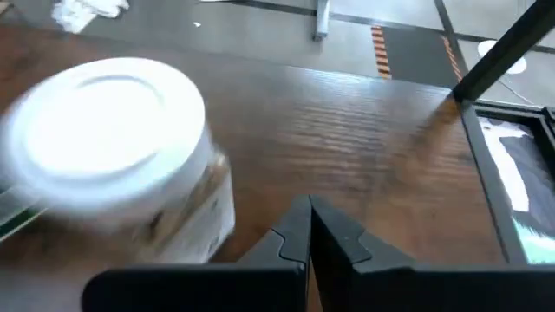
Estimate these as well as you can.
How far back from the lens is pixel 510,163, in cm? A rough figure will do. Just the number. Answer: 36
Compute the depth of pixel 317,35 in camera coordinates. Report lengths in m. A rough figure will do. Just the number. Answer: 1.69
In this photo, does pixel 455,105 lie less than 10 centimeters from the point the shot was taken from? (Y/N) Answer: N.
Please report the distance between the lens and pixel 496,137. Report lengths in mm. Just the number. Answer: 378
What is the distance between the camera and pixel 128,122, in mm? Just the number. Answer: 65
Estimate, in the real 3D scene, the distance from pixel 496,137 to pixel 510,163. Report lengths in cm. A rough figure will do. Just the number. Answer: 4
